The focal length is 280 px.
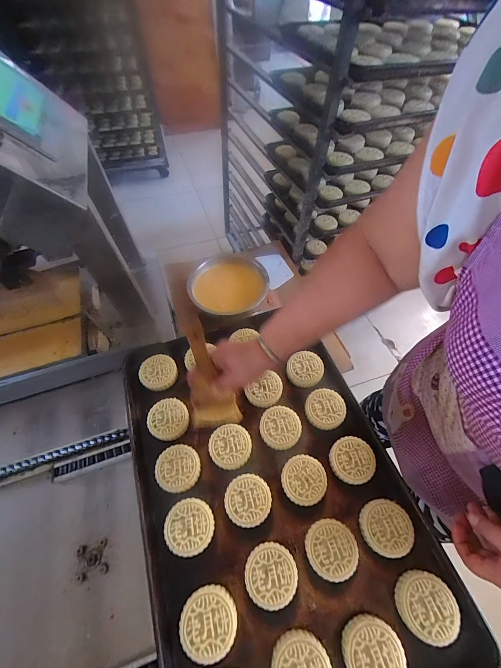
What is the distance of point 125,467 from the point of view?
495 millimetres

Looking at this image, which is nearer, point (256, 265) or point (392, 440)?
point (392, 440)

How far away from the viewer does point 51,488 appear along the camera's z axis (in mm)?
492

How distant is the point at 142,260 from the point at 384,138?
0.784m

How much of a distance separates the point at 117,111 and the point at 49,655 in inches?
107.26

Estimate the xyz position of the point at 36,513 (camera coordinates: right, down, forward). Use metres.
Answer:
(-0.359, 0.300, 0.474)

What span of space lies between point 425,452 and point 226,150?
4.723ft

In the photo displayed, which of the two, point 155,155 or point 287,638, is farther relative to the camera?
point 155,155

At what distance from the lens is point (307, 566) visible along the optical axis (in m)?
0.414

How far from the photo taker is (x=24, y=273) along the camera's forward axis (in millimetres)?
524

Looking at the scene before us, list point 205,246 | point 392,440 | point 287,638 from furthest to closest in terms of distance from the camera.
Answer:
1. point 205,246
2. point 392,440
3. point 287,638

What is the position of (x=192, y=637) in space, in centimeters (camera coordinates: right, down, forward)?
(-7.3, 38.1, 35.5)

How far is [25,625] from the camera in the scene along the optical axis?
0.404 m

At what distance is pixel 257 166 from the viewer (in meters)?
1.076

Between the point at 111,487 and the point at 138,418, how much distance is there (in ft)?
0.387

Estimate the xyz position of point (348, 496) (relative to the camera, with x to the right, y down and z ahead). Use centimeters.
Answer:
(15.7, 26.0, 45.3)

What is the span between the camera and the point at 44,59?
4.898 feet

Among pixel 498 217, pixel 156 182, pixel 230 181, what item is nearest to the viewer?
pixel 498 217

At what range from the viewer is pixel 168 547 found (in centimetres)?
40.9

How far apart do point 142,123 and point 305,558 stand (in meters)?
2.755

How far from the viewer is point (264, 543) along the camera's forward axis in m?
0.415

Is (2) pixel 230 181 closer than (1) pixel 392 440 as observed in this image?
No

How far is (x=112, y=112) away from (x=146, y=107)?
317 millimetres
